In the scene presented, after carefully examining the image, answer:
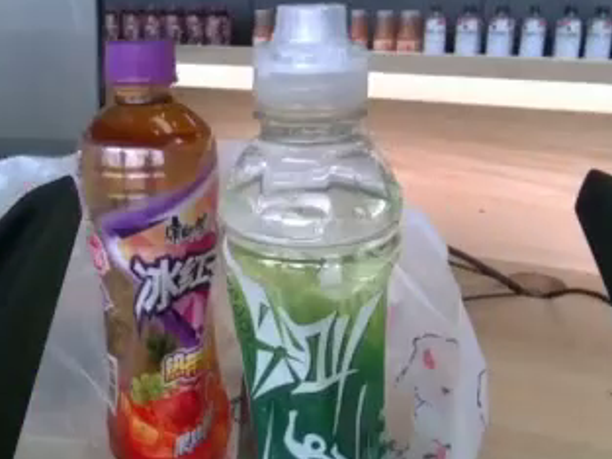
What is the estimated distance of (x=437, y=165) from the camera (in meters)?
0.576

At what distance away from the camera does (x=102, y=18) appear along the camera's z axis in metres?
0.532

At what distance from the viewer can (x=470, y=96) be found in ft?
1.473

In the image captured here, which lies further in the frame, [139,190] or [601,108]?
[601,108]

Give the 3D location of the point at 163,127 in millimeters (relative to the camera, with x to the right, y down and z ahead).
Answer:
(-63, -45, 281)

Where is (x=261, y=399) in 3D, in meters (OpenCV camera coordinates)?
(-0.018, 0.066, 0.251)

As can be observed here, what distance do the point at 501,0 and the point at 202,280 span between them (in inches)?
68.70

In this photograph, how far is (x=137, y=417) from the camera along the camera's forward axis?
1.053 feet

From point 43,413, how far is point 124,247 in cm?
15.2

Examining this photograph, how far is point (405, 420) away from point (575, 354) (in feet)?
0.557

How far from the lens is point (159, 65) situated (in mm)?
279

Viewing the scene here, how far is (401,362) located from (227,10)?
1.871 m

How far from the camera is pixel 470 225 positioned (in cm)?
58.7

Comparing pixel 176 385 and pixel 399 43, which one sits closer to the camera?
pixel 176 385

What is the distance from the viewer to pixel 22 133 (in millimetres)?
545

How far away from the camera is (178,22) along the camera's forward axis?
188.0 cm

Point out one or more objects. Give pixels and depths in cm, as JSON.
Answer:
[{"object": "green-label bottle", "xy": [313, 292], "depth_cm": 22.3}, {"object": "tea bottle", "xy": [161, 268], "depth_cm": 28.6}]

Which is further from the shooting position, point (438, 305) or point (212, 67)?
point (212, 67)
